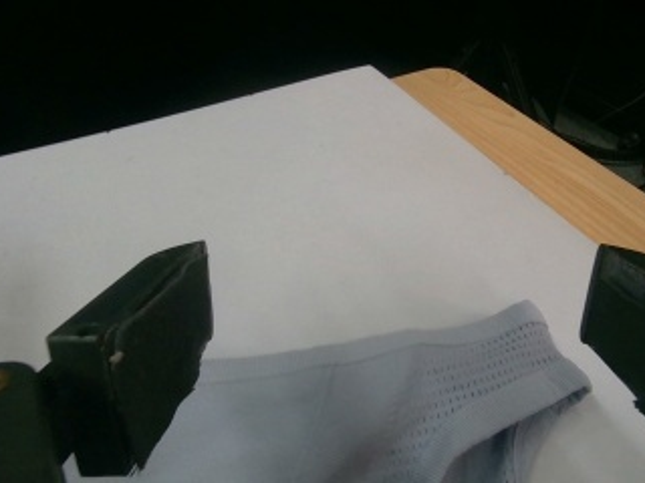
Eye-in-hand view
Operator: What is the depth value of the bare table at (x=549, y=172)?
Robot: The depth of the bare table at (x=549, y=172) is 337 mm.
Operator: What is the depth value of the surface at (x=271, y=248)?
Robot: The depth of the surface at (x=271, y=248) is 273 mm.
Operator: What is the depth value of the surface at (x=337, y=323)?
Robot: The depth of the surface at (x=337, y=323) is 232 mm.
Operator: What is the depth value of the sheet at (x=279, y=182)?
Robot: The depth of the sheet at (x=279, y=182) is 318 mm.
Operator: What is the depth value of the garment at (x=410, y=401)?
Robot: The depth of the garment at (x=410, y=401) is 163 mm.
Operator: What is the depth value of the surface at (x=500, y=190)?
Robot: The depth of the surface at (x=500, y=190) is 299 mm.
